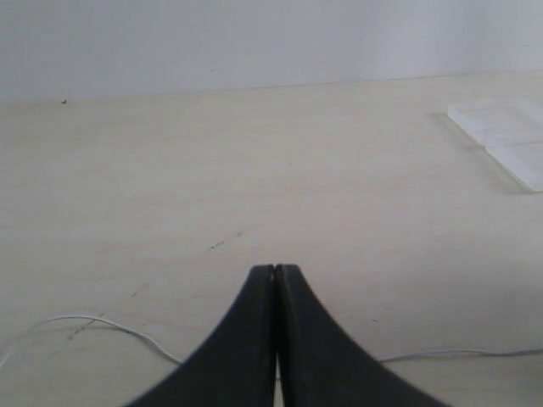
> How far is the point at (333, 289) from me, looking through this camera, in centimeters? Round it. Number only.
33
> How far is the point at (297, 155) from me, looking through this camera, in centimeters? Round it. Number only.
50
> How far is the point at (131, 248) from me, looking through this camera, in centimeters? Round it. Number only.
38
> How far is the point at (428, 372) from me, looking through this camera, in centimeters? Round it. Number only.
28
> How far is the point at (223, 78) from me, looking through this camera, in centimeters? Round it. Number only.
65
